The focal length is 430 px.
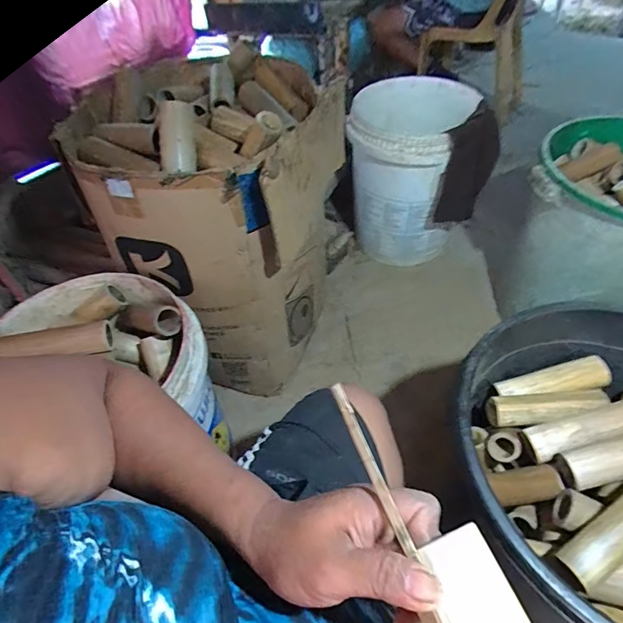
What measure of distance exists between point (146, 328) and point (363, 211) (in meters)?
0.886

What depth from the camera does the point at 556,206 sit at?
0.998m

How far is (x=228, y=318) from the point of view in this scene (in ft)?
3.133

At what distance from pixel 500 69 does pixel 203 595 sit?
2515mm

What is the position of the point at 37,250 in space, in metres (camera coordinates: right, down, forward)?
(-0.870, -0.192, 1.357)

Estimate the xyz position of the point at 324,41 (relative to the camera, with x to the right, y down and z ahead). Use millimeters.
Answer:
(52, -1064, 1683)

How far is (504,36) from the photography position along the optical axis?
1957mm

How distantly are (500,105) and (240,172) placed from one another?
86.01 inches

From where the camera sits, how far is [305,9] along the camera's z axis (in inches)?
60.54

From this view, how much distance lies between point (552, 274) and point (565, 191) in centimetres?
22.6

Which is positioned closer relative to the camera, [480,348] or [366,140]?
[480,348]

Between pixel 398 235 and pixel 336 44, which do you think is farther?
pixel 336 44

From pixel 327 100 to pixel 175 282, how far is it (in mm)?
506

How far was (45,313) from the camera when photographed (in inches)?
32.62

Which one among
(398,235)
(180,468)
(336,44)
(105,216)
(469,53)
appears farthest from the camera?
(469,53)

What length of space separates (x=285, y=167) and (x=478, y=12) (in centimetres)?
183.0

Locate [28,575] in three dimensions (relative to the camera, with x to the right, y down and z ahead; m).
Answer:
(-0.130, 0.121, 0.196)

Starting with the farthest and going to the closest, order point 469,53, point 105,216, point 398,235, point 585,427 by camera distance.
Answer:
point 469,53 → point 398,235 → point 105,216 → point 585,427

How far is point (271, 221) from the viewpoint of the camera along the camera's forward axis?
30.62 inches

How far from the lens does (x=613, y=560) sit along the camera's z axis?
517 mm

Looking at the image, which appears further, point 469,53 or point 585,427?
point 469,53

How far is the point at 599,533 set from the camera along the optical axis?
1.752 feet

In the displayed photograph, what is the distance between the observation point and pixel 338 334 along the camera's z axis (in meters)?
1.369
